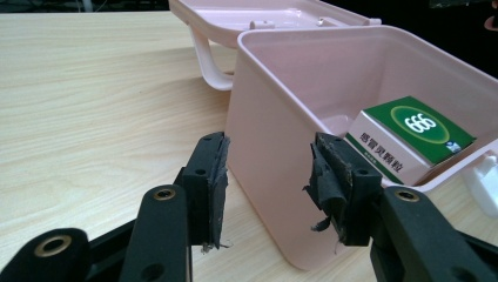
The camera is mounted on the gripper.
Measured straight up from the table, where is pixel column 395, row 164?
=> 60 millimetres.
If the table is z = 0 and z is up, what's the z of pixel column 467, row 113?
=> 91 millimetres.
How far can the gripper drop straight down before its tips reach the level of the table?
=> 122 millimetres.
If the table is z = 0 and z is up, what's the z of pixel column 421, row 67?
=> 106 millimetres.
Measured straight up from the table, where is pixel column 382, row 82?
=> 69 millimetres.
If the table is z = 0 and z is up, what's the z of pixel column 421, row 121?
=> 80 millimetres.
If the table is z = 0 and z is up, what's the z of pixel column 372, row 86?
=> 61 millimetres.
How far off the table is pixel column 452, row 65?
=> 121 millimetres.
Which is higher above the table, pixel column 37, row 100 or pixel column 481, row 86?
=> Pixel column 481, row 86.
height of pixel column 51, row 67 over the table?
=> 0 millimetres.
